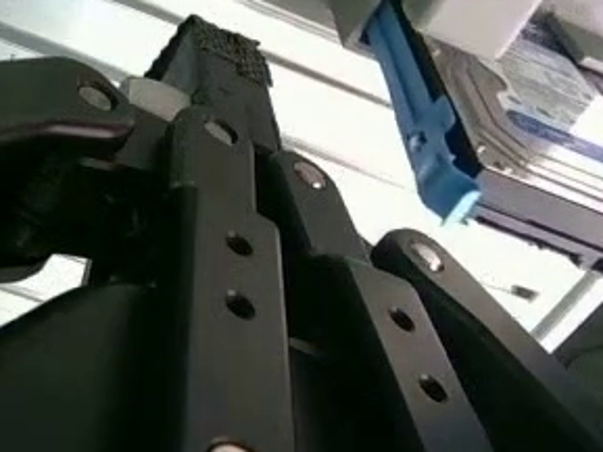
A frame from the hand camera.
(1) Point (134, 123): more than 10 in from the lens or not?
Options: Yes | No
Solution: No
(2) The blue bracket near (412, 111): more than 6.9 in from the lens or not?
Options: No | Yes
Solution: Yes
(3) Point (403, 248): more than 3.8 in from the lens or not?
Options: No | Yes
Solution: Yes
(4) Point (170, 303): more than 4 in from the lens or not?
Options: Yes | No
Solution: No
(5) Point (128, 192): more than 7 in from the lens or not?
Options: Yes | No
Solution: No
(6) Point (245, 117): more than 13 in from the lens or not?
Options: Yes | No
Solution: No
